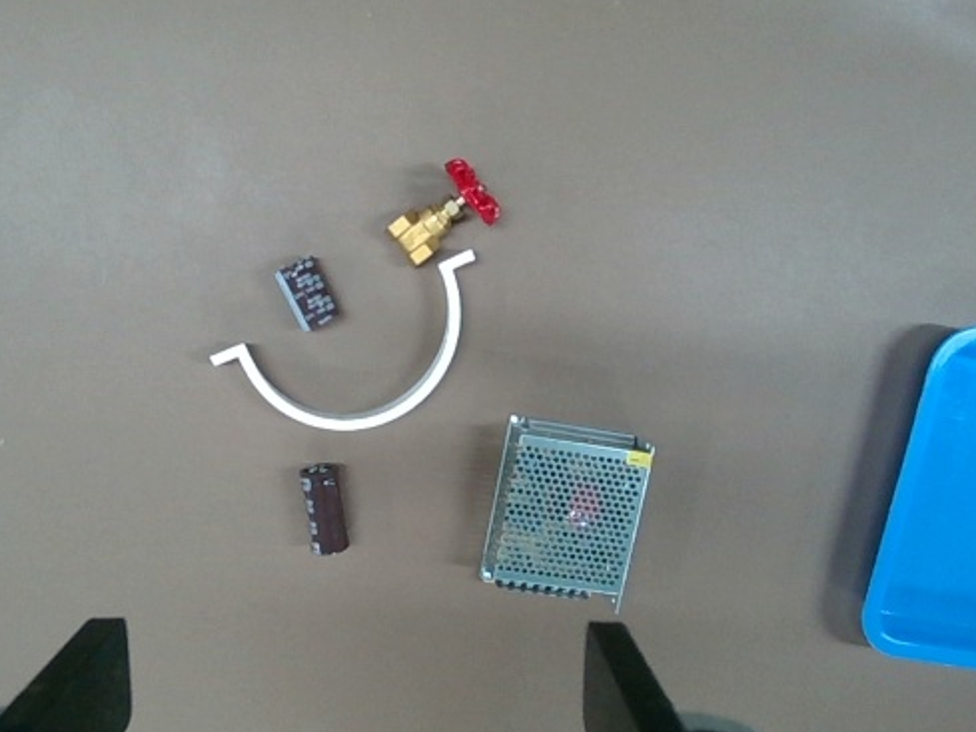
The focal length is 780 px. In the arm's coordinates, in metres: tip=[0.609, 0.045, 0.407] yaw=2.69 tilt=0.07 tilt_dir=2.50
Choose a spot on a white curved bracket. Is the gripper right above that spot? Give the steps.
White curved bracket: pixel (374, 417)
Spot straight below the gripper: (351, 399)
Gap right in the picture ≈ 0.015 m
Gap up in the picture ≈ -0.010 m
Picture right, in the arm's axes = (cos(yaw), sin(yaw)) = (cos(2.69), sin(2.69)) = (-0.900, 0.436)
Picture up, in the arm's axes = (-sin(yaw), cos(yaw)) = (-0.436, -0.900)
Move = gap right × picture right + gap up × picture up = 0.015 × (-0.900, 0.436) + (-0.010) × (-0.436, -0.900) = (-0.009, 0.016) m
Goal = tip + move = (0.609, 0.045) + (-0.009, 0.016) = (0.600, 0.061) m
Distance to move = √((-0.009)² + 0.016²) = 0.018 m
Lined up (within 0.02 m)? 0.018 < 0.02, so yes
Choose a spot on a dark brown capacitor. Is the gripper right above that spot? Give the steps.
Dark brown capacitor: pixel (322, 481)
Spot straight below the gripper: (351, 399)
Gap right in the picture ≈ -0.024 m
Gap up in the picture ≈ -0.056 m
Picture right, in the arm's axes = (cos(yaw), sin(yaw)) = (cos(2.69), sin(2.69)) = (-0.900, 0.436)
Picture up, in the arm's axes = (-sin(yaw), cos(yaw)) = (-0.436, -0.900)
Move = gap right × picture right + gap up × picture up = -0.024 × (-0.900, 0.436) + (-0.056) × (-0.436, -0.900) = (0.046, 0.040) m
Goal = tip + move = (0.609, 0.045) + (0.046, 0.040) = (0.655, 0.085) m
Distance to move = √(0.046² + 0.040²) = 0.061 m
Lined up (within 0.02 m)? 0.061 ≥ 0.02, so no
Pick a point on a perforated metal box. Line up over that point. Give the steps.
Perforated metal box: pixel (569, 481)
Spot straight below the gripper: (351, 399)
Gap right in the picture ≈ 0.153 m
Gap up in the picture ≈ -0.059 m
Picture right, in the arm's axes = (cos(yaw), sin(yaw)) = (cos(2.69), sin(2.69)) = (-0.900, 0.436)
Picture up, in the arm's axes = (-sin(yaw), cos(yaw)) = (-0.436, -0.900)
Move = gap right × picture right + gap up × picture up = 0.153 × (-0.900, 0.436) + (-0.059) × (-0.436, -0.900) = (-0.112, 0.120) m
Goal = tip + move = (0.609, 0.045) + (-0.112, 0.120) = (0.497, 0.165) m
Distance to move = √((-0.112)² + 0.120²) = 0.164 m
Lined up before moving (within 0.02 m)? 0.164 ≥ 0.02, so no
